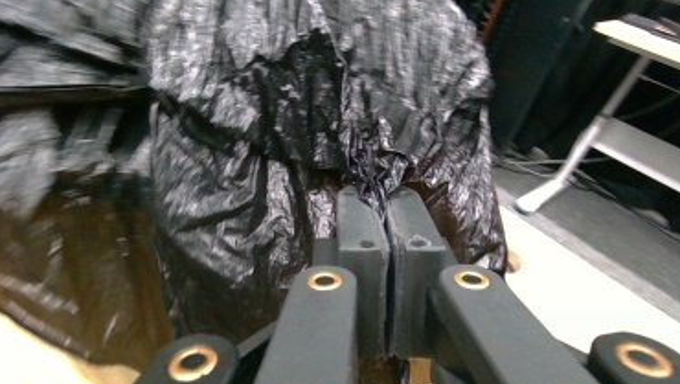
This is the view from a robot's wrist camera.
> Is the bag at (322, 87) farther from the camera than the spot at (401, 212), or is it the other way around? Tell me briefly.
It's the bag at (322, 87).
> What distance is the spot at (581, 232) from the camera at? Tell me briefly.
It's roughly 164.2 centimetres from the lens.
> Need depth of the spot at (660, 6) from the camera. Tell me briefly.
139.5 centimetres or so.
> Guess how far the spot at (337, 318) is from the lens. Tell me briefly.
Somewhere near 6.1 centimetres.
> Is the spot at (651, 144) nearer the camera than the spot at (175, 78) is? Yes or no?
No.
